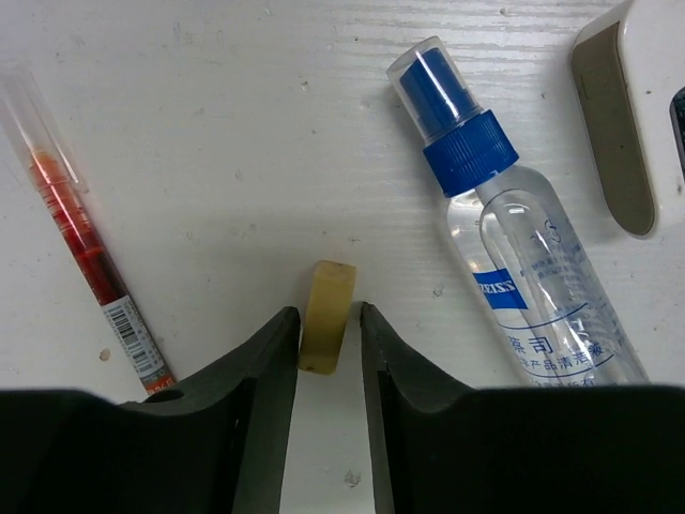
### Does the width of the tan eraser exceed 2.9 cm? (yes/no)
No

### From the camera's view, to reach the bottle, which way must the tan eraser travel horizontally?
Right

